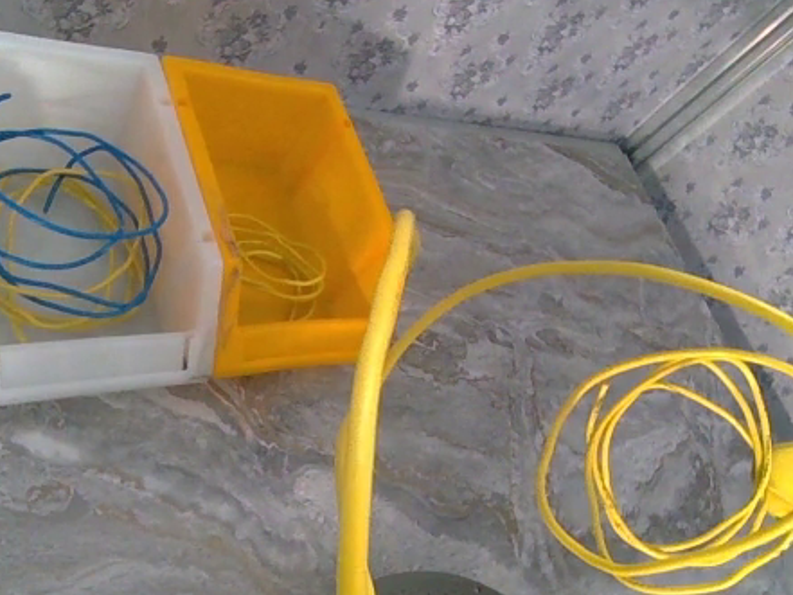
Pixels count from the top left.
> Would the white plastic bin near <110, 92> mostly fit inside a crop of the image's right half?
no
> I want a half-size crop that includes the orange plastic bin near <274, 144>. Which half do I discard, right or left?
right
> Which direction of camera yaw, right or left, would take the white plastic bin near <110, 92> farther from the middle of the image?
right
